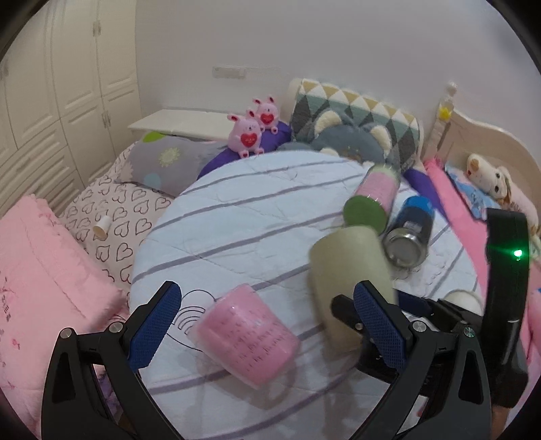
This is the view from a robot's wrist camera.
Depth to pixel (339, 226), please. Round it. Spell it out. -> Twenty-nine centimetres.
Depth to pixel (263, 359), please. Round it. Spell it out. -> Twelve centimetres.
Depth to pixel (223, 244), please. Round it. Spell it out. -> Twenty-four centimetres.
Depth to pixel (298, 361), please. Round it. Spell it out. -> Sixteen centimetres.
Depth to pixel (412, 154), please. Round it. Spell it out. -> Eighty centimetres.
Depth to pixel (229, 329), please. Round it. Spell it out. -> Thirteen centimetres.
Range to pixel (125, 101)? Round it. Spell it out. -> One hundred twenty-five centimetres.
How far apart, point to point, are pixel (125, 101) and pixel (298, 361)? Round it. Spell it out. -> Two hundred centimetres.
